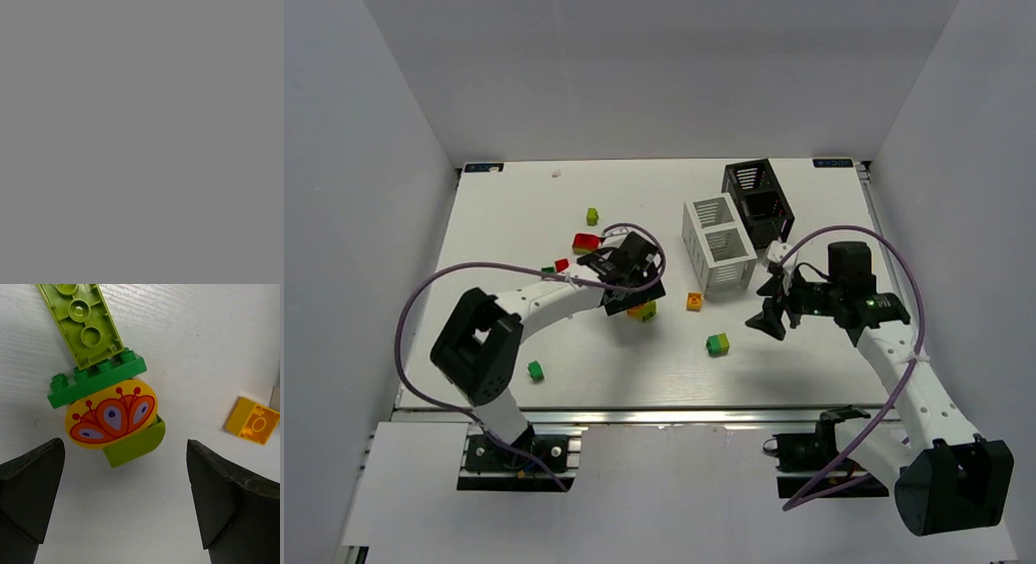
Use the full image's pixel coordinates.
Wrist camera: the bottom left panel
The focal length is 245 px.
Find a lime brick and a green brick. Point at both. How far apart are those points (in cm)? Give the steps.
Lime brick: pixel (138, 443), depth ~ 17.3 cm
Green brick: pixel (97, 381), depth ~ 15.0 cm
Difference in the image plane ~ 4.8 cm
Depth difference = 17.3 - 15.0 = 2.3 cm
Distance = sqrt(difference in the image plane**2 + depth difference**2) = sqrt(4.8**2 + 2.3**2) = 5.3 cm
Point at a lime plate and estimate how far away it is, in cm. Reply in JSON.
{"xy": [77, 316], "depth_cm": 14.4}
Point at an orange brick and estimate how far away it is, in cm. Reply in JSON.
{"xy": [254, 422], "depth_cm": 20.2}
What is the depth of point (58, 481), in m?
0.139
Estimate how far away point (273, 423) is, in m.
0.207
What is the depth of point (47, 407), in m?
0.181
